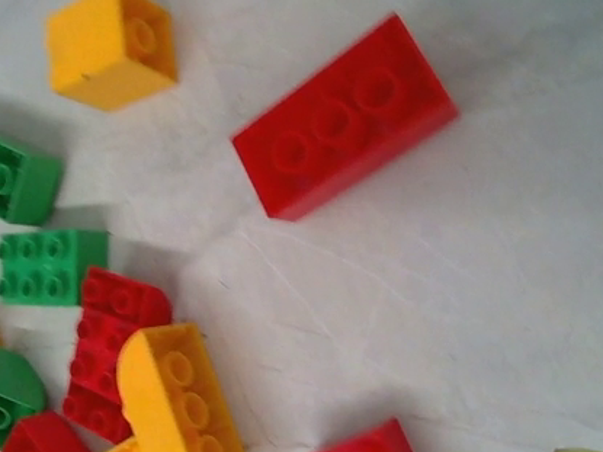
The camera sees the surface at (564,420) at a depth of 16.3 centimeters.
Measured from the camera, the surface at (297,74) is 20.9 centimeters away.
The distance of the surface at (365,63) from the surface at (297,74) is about 4.1 centimeters.
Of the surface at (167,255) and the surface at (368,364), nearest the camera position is the surface at (368,364).
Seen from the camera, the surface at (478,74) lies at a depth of 18.2 centimeters.
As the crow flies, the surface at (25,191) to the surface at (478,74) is 18.7 centimeters.
